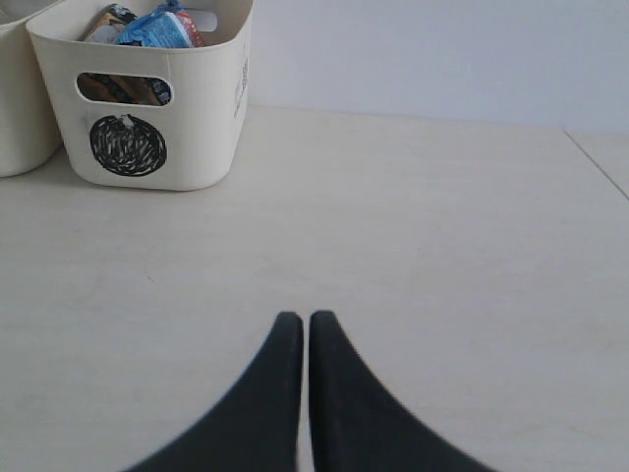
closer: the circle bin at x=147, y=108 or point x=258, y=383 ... Point x=258, y=383
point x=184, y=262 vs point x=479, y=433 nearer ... Point x=479, y=433
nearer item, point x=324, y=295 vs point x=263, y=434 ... Point x=263, y=434
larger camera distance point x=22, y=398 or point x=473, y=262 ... Point x=473, y=262
